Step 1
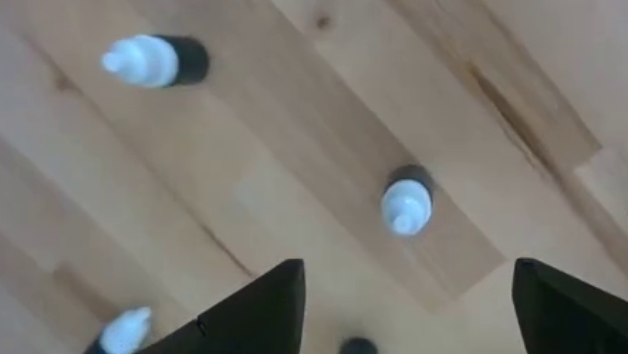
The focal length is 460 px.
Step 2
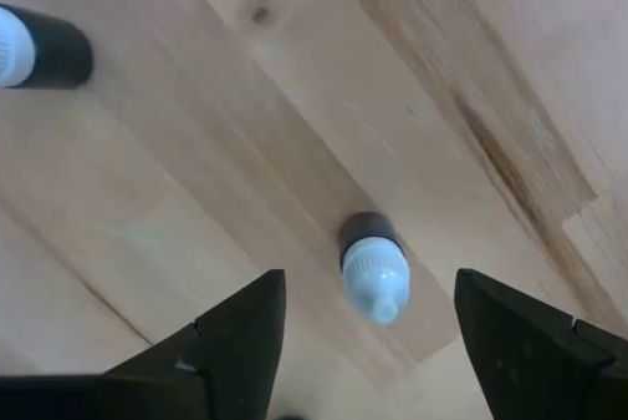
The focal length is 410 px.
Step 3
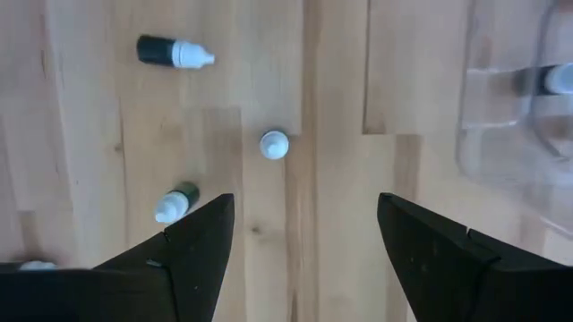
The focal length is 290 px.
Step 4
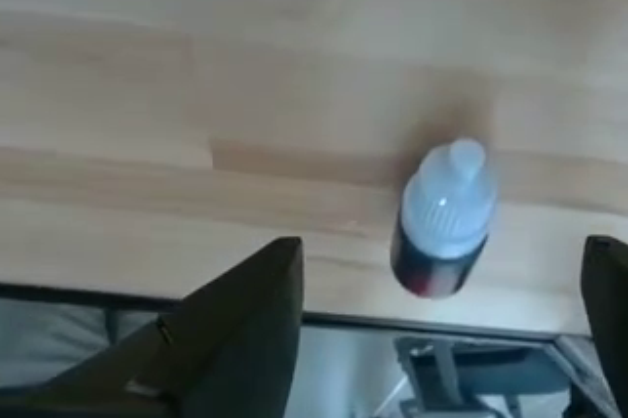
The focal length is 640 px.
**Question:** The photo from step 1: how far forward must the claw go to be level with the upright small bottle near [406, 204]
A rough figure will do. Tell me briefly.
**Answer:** Around 2 inches to go.

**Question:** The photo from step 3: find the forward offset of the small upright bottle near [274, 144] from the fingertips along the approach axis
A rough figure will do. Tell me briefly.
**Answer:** 3 inches or so.

